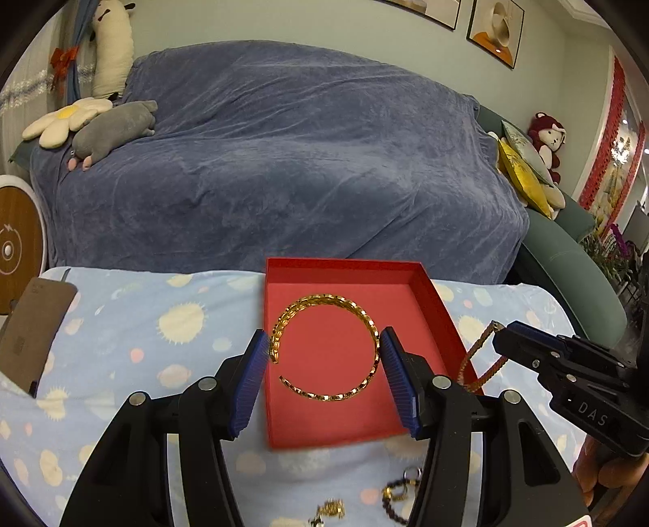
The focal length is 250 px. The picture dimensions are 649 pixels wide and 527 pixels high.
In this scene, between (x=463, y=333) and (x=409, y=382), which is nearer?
(x=409, y=382)

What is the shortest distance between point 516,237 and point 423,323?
3.194ft

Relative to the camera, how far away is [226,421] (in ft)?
0.20

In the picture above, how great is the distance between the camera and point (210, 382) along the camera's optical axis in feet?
0.24

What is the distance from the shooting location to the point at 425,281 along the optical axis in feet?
1.20

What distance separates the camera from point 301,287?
1.206 ft

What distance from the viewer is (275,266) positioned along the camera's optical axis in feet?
1.12

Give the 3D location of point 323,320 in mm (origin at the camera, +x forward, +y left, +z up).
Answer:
(332, 3, -65)

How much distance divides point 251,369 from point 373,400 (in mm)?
219

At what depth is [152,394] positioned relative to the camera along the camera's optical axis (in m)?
0.20

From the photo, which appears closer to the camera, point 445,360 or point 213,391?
point 213,391

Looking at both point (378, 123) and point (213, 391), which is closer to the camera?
point (213, 391)

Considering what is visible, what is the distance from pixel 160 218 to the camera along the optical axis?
2.173 feet

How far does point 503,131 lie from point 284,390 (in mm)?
1933

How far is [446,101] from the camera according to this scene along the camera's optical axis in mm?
1086

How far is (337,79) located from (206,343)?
1.18 meters

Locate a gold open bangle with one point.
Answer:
(324, 348)

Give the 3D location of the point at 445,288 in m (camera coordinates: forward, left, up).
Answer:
(0.433, -0.224, -0.030)

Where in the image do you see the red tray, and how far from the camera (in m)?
(442, 308), 0.321 m
